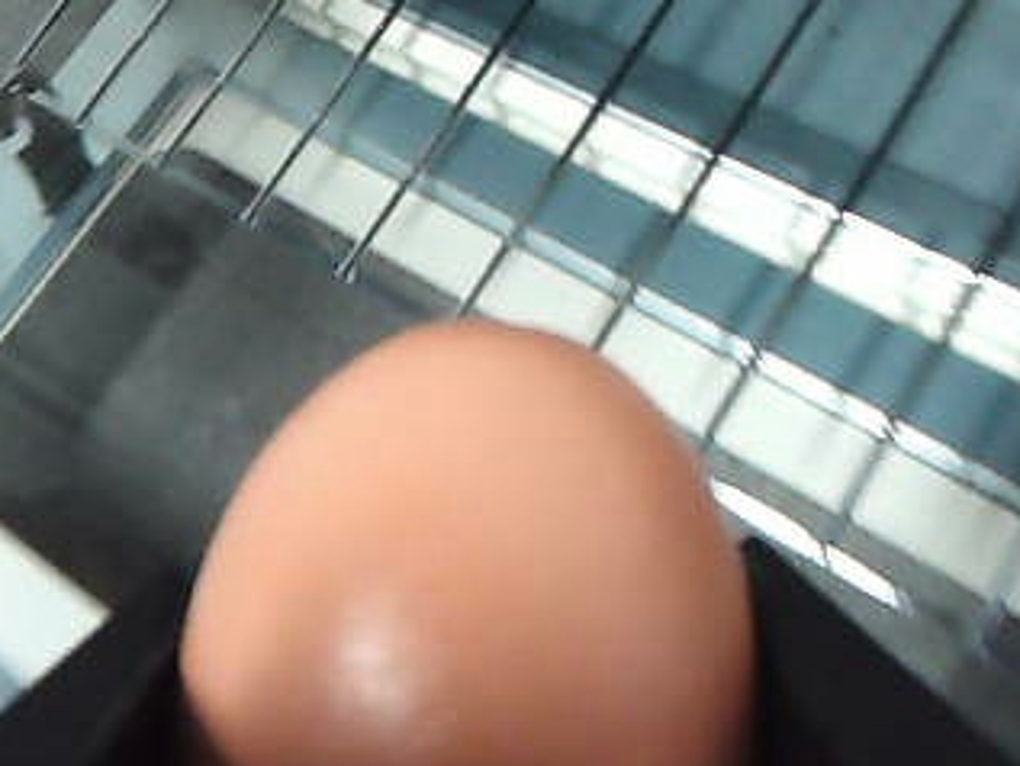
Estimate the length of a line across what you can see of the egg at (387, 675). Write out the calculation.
True span: about 3.9 cm
Endpoints: (181, 675), (751, 675)
Span in the image = 751 - 181 = 570 px
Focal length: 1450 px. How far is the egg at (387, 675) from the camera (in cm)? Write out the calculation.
Depth = focal length * true span / span in the image = 1450 * 3.9 / 570 = 9.9 cm
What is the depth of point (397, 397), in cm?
10.4
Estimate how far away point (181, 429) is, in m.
0.334
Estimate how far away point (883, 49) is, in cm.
31.2
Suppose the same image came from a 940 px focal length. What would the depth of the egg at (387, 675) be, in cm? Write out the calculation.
Depth = focal length * true span / span in the image = 940 * 3.9 / 570 = 6.4 cm
